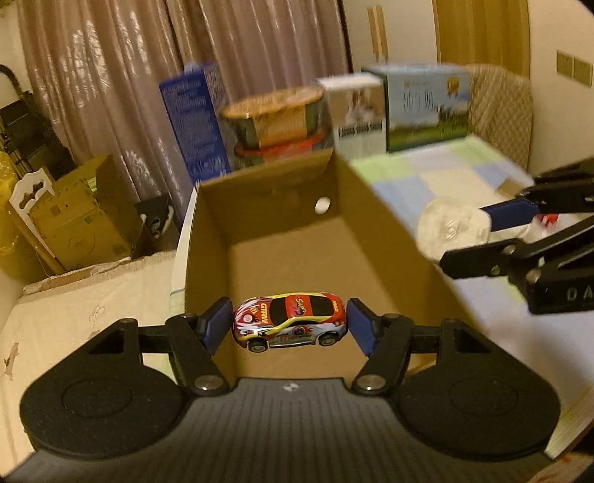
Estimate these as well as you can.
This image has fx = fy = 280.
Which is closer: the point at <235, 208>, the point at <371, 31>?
the point at <235, 208>
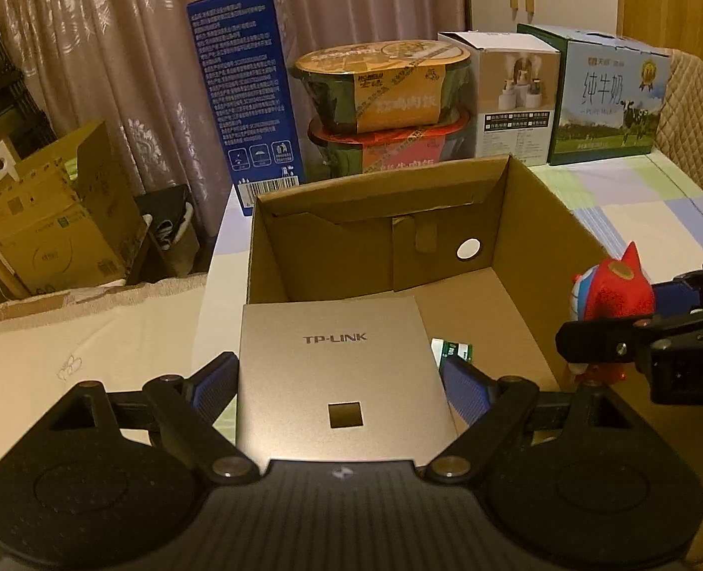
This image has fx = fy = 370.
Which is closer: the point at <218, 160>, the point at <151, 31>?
the point at <151, 31>
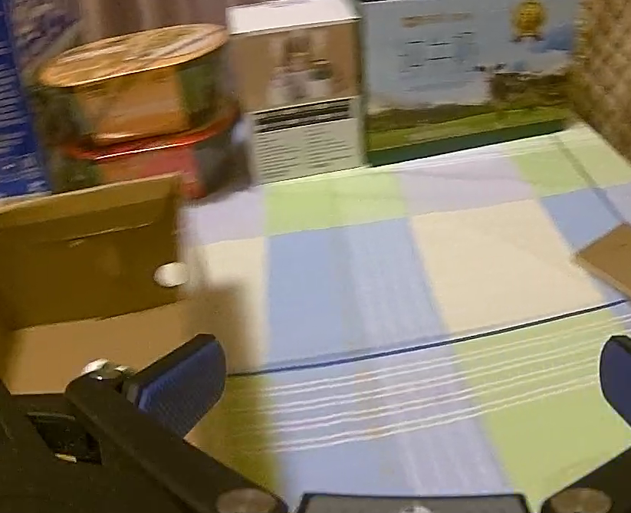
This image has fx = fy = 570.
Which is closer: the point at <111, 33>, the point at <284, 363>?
the point at <284, 363>
